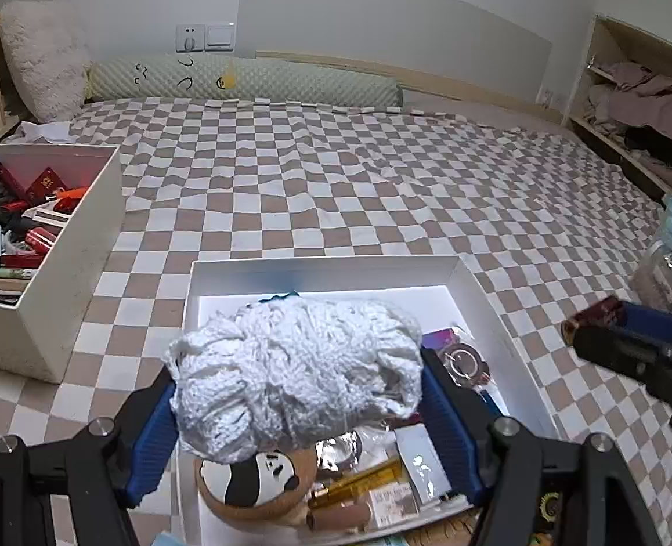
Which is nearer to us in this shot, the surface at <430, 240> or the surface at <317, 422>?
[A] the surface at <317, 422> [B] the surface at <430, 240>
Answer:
A
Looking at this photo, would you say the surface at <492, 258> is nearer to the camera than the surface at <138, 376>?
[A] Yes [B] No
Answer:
B
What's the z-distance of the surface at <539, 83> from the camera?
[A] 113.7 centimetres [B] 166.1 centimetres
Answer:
A
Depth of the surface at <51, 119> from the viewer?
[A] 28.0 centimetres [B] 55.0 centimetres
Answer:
B
